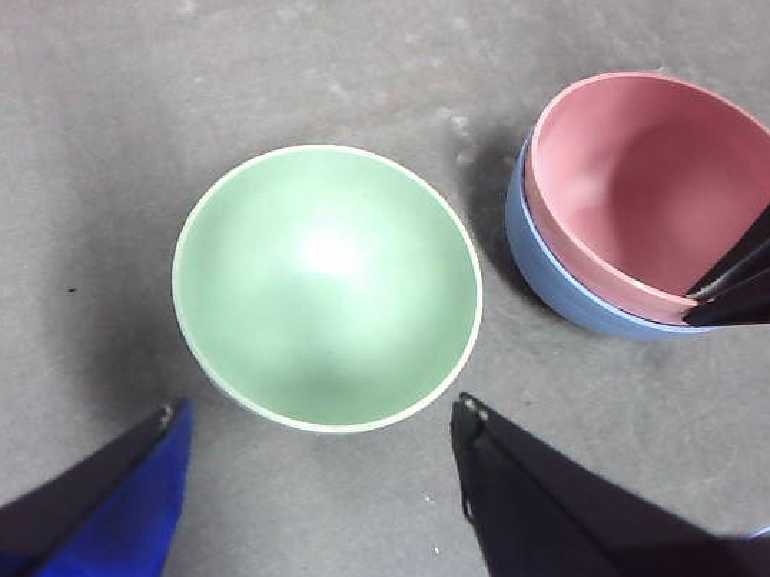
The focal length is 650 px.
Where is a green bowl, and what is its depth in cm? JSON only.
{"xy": [328, 281], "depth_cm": 38.9}
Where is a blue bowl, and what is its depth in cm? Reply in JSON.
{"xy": [544, 271], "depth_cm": 34.2}
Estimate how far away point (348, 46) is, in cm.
47.2
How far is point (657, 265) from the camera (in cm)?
40.1
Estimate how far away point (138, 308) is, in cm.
37.7
